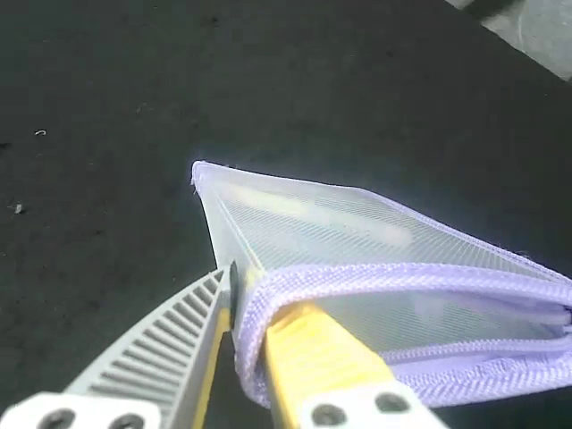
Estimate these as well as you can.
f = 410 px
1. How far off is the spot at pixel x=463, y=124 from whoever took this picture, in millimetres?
Its depth is about 358 millimetres.
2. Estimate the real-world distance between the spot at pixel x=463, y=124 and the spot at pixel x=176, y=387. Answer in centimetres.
35.1 centimetres
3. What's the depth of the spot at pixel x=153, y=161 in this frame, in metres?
The spot at pixel x=153, y=161 sits about 0.331 metres away.
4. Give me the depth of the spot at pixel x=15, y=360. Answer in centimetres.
28.7 centimetres from the camera.
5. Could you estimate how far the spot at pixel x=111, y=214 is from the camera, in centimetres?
Looks like 31.8 centimetres.
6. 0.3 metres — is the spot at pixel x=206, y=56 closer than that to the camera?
No
